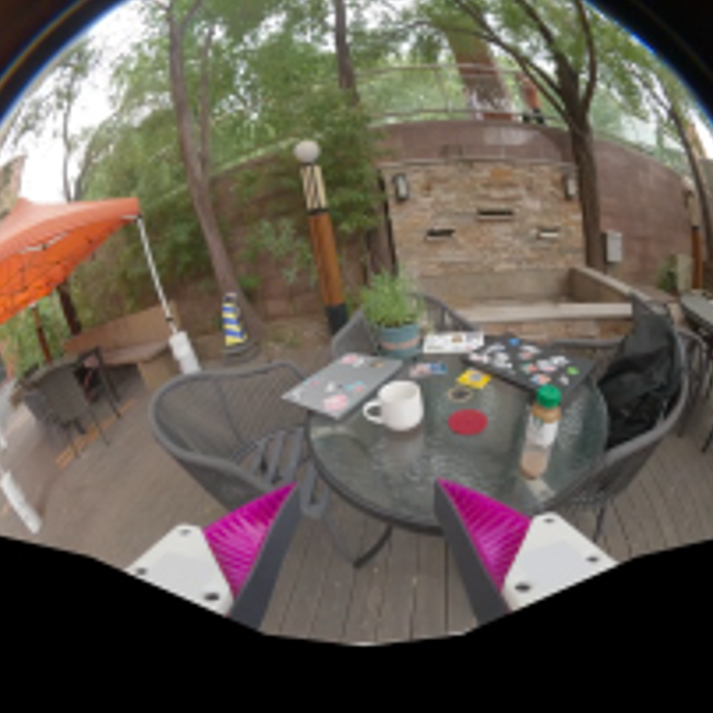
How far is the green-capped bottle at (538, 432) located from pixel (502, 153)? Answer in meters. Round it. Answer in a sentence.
The distance is about 3.9 m.

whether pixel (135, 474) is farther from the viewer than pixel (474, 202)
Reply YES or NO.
NO

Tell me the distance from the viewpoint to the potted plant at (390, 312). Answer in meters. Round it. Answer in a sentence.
I'd say 0.9 m.

